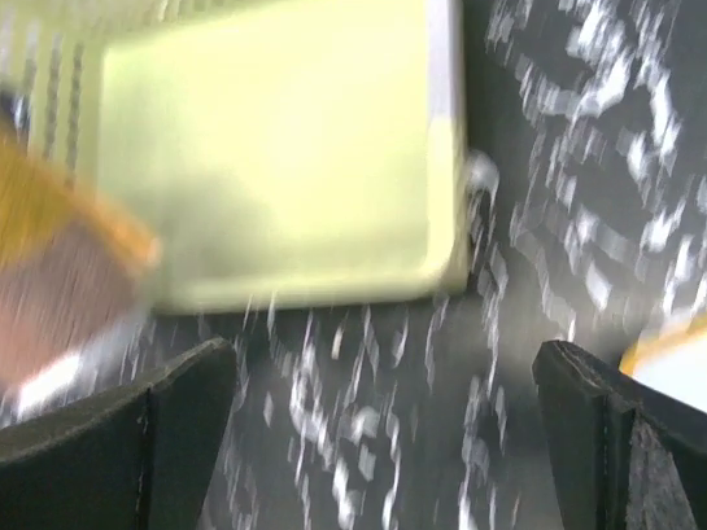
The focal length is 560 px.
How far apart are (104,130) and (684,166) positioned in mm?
375

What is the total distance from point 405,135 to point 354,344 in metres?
0.121

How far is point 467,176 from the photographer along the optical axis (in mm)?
302

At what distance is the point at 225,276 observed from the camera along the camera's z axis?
1.184ft

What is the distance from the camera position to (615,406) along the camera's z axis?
0.301 feet

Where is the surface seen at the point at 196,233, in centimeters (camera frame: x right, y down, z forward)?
(-9.9, -2.0, 37.5)

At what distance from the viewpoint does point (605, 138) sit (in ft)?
0.897

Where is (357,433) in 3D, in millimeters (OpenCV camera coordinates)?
(3, 94, 311)

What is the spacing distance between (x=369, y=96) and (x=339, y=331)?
0.452 feet

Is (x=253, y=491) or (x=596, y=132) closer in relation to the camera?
(x=596, y=132)

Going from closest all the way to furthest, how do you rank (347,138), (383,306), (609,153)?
(609,153) → (383,306) → (347,138)

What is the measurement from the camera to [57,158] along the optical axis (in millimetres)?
399

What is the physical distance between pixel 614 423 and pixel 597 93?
0.766ft

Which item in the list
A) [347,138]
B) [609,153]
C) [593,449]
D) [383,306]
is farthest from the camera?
[347,138]

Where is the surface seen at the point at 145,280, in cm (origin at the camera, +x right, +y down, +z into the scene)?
(-8.8, 0.7, 25.1)

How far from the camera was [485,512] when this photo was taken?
0.274m

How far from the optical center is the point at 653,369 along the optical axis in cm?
21.7

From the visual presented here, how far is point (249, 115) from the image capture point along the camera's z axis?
370 mm

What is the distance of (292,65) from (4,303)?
220 millimetres

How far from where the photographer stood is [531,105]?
292mm

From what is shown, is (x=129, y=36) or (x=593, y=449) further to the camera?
(x=129, y=36)

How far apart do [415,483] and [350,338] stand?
0.283 ft

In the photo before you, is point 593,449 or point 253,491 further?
point 253,491
